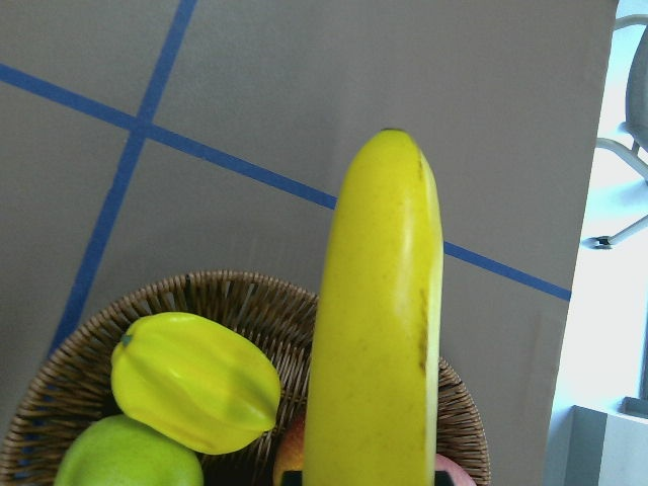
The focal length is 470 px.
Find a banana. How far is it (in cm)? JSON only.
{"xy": [375, 361], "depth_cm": 12.3}
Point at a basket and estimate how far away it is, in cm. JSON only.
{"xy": [266, 309], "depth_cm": 31.3}
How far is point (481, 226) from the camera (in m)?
0.418
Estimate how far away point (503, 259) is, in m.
0.425
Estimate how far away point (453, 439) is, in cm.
35.3
